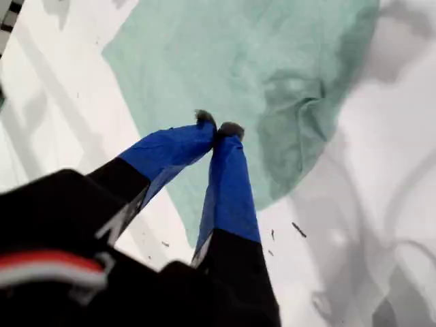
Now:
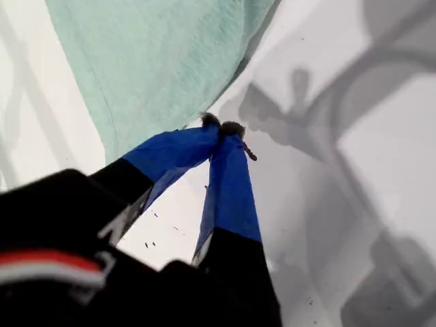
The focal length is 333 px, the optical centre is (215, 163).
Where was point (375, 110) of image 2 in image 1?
[403, 210]
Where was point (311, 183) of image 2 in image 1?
[358, 249]
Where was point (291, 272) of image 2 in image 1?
[338, 309]
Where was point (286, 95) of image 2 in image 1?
[345, 192]
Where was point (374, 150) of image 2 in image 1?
[401, 234]
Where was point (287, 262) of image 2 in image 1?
[335, 302]
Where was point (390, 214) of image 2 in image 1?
[409, 273]
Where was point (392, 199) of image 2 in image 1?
[410, 264]
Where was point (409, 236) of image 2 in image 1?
[420, 287]
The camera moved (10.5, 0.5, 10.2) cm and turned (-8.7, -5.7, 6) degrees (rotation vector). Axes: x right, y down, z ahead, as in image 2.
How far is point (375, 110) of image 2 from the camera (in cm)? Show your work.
In image 1: (403, 210)
Lens distortion: small
Corrected for the turn = (403, 210) rotated by (8.7, 5.7, -6) degrees = (450, 138)
Disparity in x = 450 - 375 = 75 px
Pixels from centre = 450 - 215 = 235 px
Depth = (focal length · move right - pixels from centre · move ahead) / disparity = (333 · 10.5 - 235 · 10.2) / 75 = (3496.5 - 2397) / 75 = 1099.5 / 75 = 14.7 cm
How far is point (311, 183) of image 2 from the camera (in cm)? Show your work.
In image 1: (358, 249)
Lens distortion: small
Corrected for the turn = (358, 249) rotated by (8.7, 5.7, -6) degrees = (401, 182)
Disparity in x = 401 - 311 = 90 px
Pixels from centre = 401 - 215 = 186 px
Depth = (focal length · move right - pixels from centre · move ahead) / disparity = (333 · 10.5 - 186 · 10.2) / 90 = (3496.5 - 1897.2) / 90 = 1599.3 / 90 = 17.8 cm
